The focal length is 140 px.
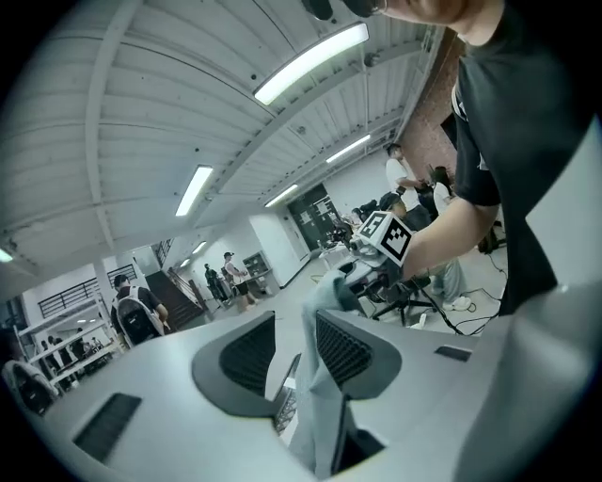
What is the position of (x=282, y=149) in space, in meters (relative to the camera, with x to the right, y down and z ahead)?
(-0.303, -1.820, 2.513)

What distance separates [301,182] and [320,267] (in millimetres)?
2766

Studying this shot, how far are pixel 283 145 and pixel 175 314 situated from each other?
239.00 inches

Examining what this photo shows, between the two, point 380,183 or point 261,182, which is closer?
point 261,182

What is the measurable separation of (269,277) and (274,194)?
248.4 cm

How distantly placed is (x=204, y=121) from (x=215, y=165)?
87.4cm

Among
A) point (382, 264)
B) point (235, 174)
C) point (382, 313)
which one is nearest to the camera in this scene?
point (382, 264)

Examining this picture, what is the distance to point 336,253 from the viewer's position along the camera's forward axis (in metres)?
2.128

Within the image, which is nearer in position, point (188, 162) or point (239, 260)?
point (188, 162)

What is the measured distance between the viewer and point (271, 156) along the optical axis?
8.497 ft

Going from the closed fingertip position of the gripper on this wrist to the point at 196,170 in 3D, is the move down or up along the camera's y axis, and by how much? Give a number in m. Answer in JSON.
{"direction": "up", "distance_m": 0.897}

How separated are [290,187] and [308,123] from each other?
172.7 cm

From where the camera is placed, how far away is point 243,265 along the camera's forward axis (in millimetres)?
4384

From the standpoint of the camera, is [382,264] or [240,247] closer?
[382,264]

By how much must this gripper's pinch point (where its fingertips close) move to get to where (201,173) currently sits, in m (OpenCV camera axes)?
(-1.207, -0.893, 1.361)

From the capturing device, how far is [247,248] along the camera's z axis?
4.180 m

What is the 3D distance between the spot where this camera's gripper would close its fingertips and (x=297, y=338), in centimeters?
205.6

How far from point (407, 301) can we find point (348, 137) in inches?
143.78

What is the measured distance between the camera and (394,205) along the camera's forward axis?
3.424 ft

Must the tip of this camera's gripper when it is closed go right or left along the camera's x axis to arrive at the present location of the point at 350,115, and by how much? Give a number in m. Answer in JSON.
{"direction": "right", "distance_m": 1.039}

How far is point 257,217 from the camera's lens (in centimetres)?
428.8

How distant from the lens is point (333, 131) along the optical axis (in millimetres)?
2580

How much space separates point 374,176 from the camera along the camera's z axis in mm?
4339

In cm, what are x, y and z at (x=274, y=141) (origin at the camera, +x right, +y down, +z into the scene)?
(-41.9, -175.1, 218.1)

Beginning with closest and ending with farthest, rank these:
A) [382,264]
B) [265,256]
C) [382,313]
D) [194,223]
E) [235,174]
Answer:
[382,264], [382,313], [235,174], [194,223], [265,256]

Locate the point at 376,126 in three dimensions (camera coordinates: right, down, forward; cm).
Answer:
(183.8, -267.3, 251.8)

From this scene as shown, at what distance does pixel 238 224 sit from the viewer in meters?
4.125
